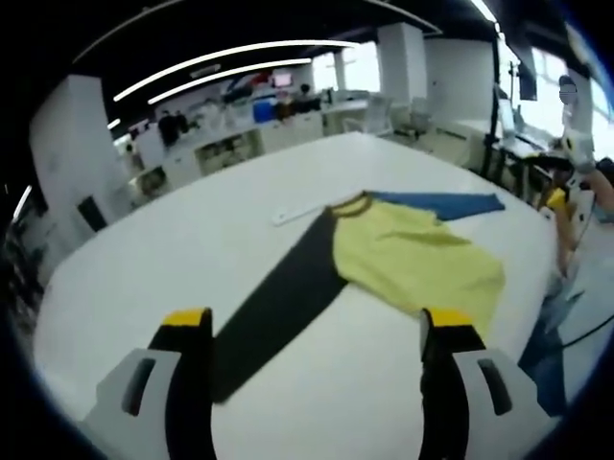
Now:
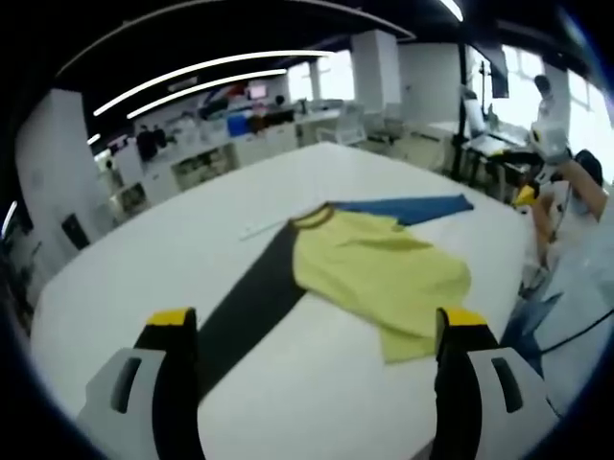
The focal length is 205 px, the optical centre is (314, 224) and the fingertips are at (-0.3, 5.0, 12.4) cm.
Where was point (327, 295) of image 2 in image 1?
[370, 288]
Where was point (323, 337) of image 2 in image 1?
[366, 332]
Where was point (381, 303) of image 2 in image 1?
[424, 298]
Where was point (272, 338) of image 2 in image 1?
[312, 331]
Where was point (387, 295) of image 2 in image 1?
[430, 290]
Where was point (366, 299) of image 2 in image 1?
[410, 294]
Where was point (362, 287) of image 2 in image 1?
[405, 281]
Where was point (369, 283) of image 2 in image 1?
[412, 277]
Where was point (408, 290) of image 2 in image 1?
[450, 286]
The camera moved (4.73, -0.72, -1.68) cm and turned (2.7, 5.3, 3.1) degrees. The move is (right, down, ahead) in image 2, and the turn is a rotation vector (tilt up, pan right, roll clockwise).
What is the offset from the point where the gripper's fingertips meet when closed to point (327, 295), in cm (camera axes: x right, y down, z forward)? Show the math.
In image 1: (370, 288)
Lens distortion: too large to triangulate
Depth: about 33.5 cm
Right of the camera: about 2.2 cm
Down from the camera: about 12.2 cm
From the fingertips = (right, down, depth) - fingertips = (2.2, 12.2, 33.5) - (-0.3, 5.0, 12.4) = (2.5, 7.2, 21.1) cm
If I closed now, would that point be between the fingertips? no
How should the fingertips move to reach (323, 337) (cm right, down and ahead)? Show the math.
In image 1: (366, 332)
Lens distortion: too large to triangulate
Depth: about 27.7 cm
Right of the camera: about 1.4 cm
Down from the camera: about 17.3 cm
From the fingertips = (right, down, depth) - fingertips = (1.4, 17.3, 27.7) - (-0.3, 5.0, 12.4) = (1.7, 12.3, 15.3) cm
If I closed now, would that point be between the fingertips? no
